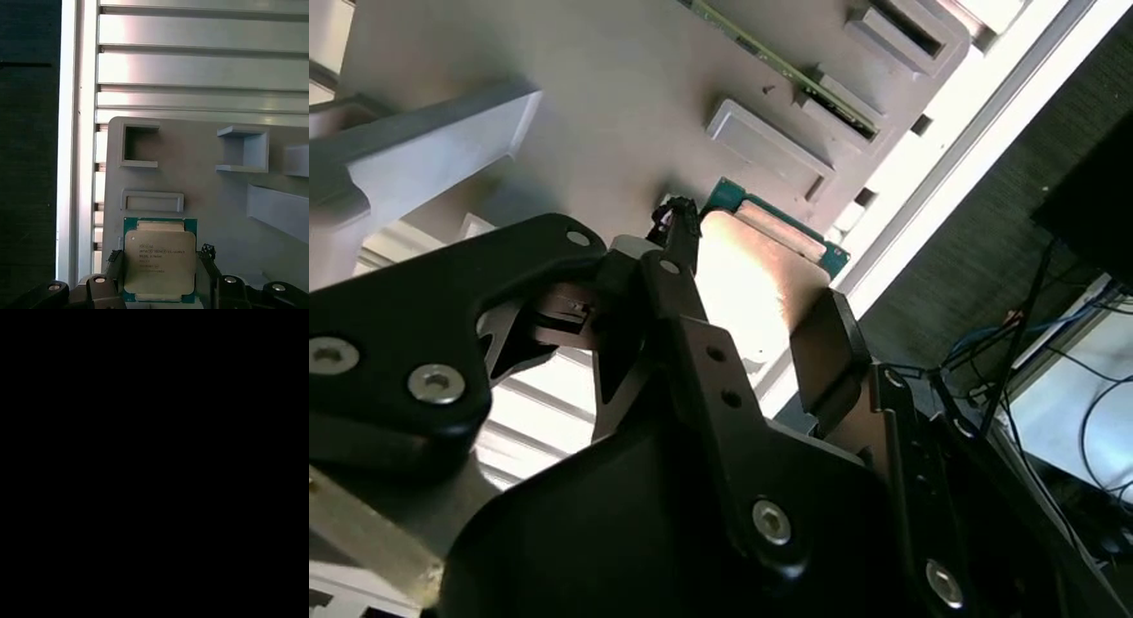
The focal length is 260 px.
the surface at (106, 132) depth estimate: 25.5cm
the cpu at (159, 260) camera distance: 15.2cm
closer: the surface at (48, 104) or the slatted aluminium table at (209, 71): The slatted aluminium table at (209, 71)
